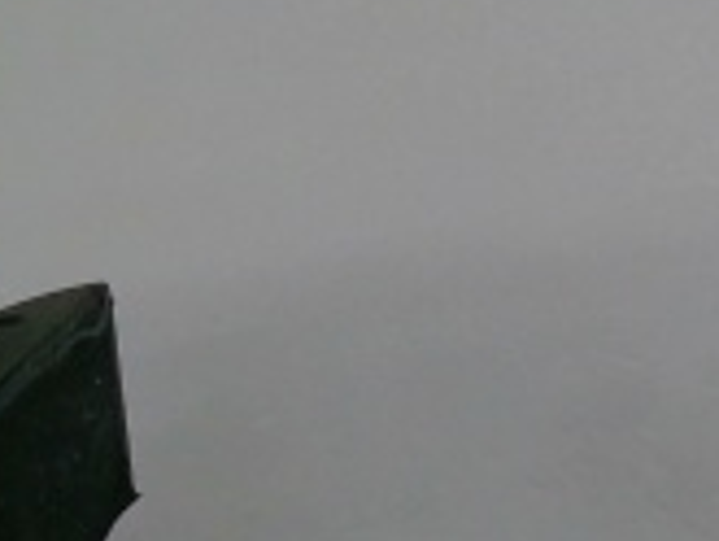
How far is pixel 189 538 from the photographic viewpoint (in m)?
0.155

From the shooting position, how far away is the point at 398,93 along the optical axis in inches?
8.63

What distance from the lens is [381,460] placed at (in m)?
0.160

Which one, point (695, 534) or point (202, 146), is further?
point (202, 146)

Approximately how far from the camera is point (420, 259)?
187mm

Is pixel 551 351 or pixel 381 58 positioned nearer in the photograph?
pixel 551 351

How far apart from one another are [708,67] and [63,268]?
148 millimetres

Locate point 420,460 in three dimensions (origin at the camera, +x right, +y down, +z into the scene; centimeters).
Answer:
(1.1, 3.2, 15.9)

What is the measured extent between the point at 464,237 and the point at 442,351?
28 mm

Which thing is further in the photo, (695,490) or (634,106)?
(634,106)

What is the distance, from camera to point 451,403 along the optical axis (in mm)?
165

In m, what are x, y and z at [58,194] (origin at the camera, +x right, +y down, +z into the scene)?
(-0.064, -0.016, 0.211)

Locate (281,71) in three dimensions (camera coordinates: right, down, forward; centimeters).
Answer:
(-1.8, -4.7, 22.9)

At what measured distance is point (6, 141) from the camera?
8.81 inches

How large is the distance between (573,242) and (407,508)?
0.064 m

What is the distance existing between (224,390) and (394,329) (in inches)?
1.29

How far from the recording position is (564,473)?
0.153 m

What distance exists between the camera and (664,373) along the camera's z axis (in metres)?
0.163

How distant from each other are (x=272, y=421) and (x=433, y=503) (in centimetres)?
3.3

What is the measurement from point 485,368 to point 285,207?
0.059 meters

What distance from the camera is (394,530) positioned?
0.151 meters
